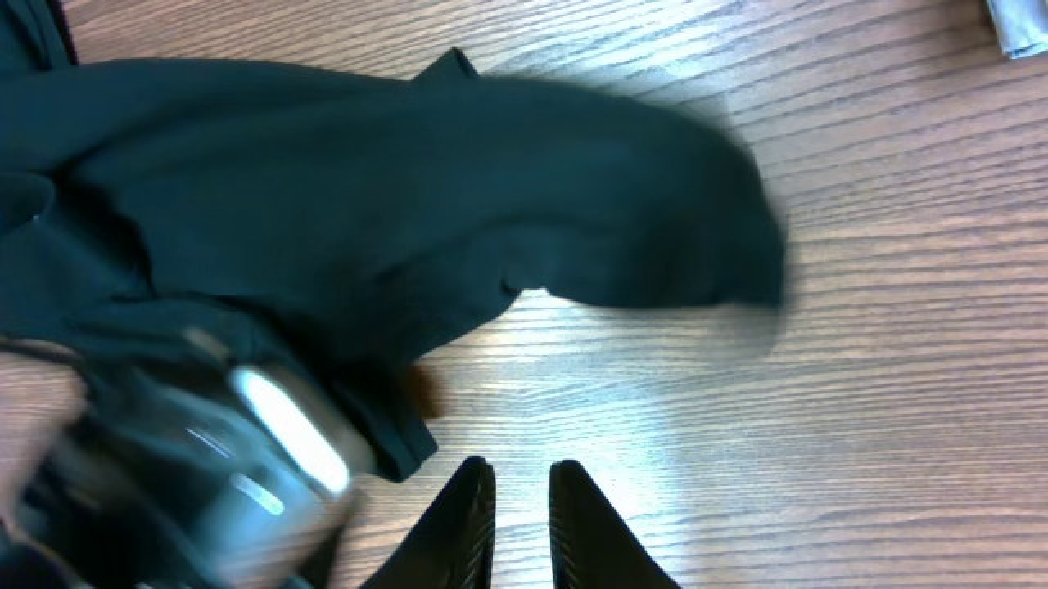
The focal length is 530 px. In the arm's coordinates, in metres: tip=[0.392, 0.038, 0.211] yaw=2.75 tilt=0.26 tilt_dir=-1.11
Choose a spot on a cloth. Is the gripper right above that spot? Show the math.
Cloth: pixel (311, 211)
Going straight down, the gripper lands at: (597, 262)
Offset right in the picture ≈ -0.171 m
Offset up in the picture ≈ 0.024 m
Picture right, in the arm's axes = (cos(yaw), sin(yaw)) = (cos(2.75), sin(2.75)) = (-0.924, 0.382)
Picture up, in the arm's axes = (-sin(yaw), cos(yaw)) = (-0.382, -0.924)
Move = offset right · picture right + offset up · picture up = -0.171 · (-0.924, 0.382) + 0.024 · (-0.382, -0.924) = (0.149, -0.087) m
Target = tip + move = (0.392, 0.038) + (0.149, -0.087) = (0.541, -0.049) m
Length of the move = √(0.149² + (-0.087)²) = 0.173 m
Lined up (within 0.02 m)? 0.173 ≥ 0.02, so no
